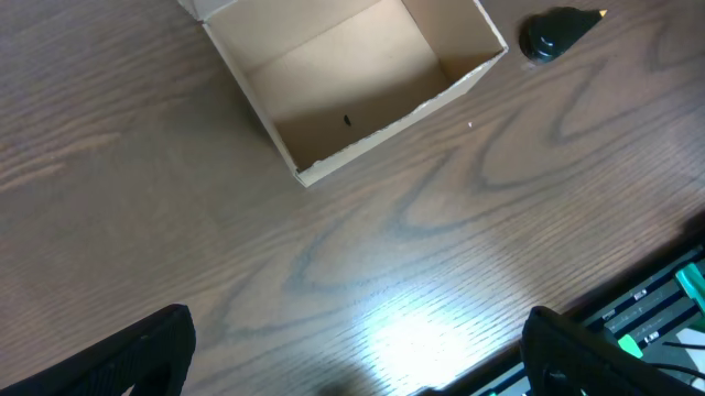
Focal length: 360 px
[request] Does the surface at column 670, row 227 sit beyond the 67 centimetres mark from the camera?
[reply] No
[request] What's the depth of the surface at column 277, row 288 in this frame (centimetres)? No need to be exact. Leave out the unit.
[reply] 35
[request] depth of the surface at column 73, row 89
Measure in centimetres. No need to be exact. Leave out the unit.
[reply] 36
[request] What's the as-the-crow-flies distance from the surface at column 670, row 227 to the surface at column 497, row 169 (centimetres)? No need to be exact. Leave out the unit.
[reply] 19
